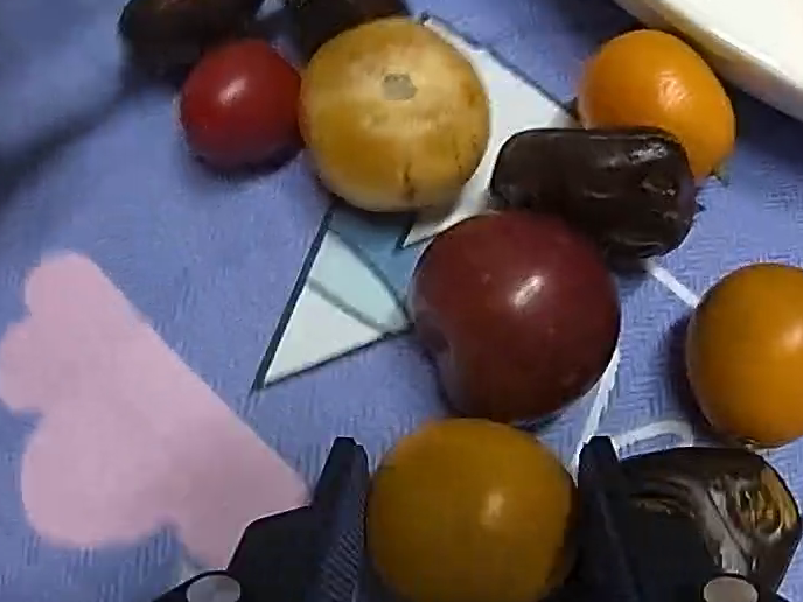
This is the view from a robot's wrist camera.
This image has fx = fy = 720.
In terms of the image's left and right, which way does the small orange at (642, 81) go to reach the dark red fruit at (239, 96)? Left
Looking at this image, is the dark brown fruit at (622, 191) narrow enough for a gripper whose fingers open to 0.01 m? (Y/N) N
Would a person carrying the dark brown fruit at (622, 191) over to the dark red fruit at (239, 96) have to move it toward the right or the left side of the photo? Left
